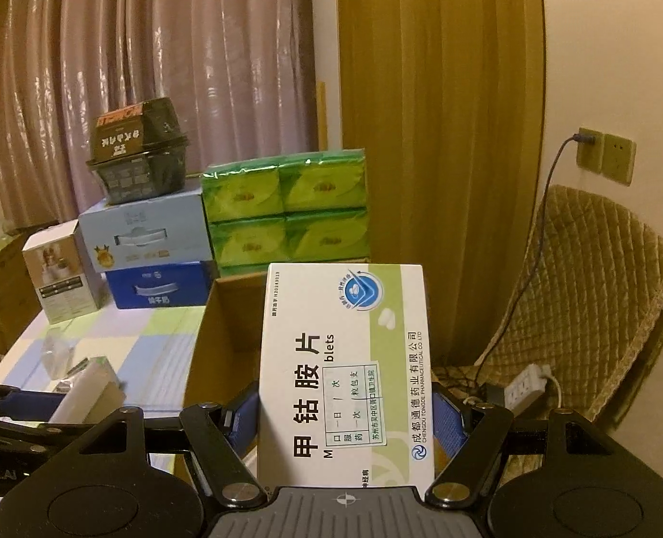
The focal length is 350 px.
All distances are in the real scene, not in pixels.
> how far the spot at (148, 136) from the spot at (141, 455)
23.3 inches
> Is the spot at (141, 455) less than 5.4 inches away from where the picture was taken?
yes
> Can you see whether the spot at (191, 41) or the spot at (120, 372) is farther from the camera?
the spot at (191, 41)
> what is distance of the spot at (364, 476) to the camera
4.3 inches
